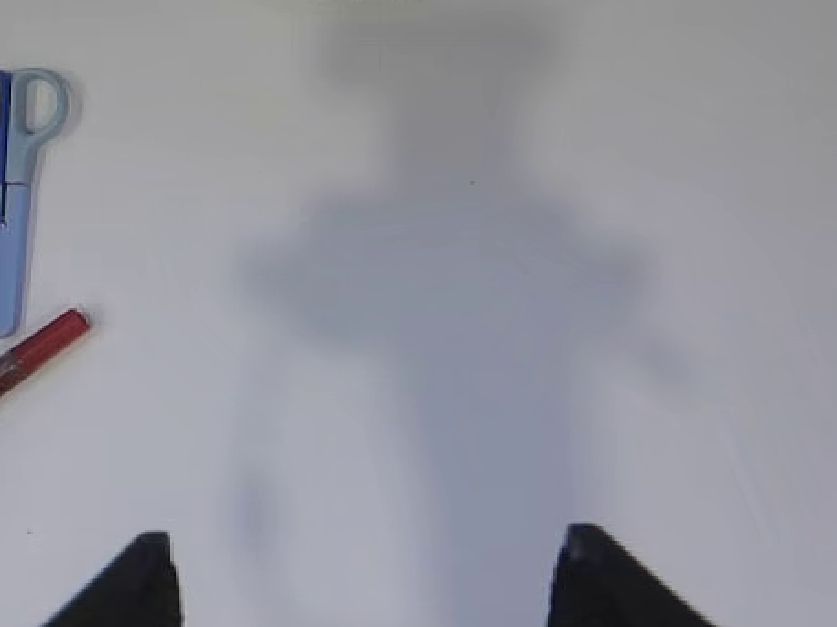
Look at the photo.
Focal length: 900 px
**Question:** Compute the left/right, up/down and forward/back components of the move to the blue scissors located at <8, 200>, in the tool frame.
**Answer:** Left by 152 millimeters, down by 28 millimeters, forward by 305 millimeters

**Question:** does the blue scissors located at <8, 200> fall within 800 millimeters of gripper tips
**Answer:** Yes

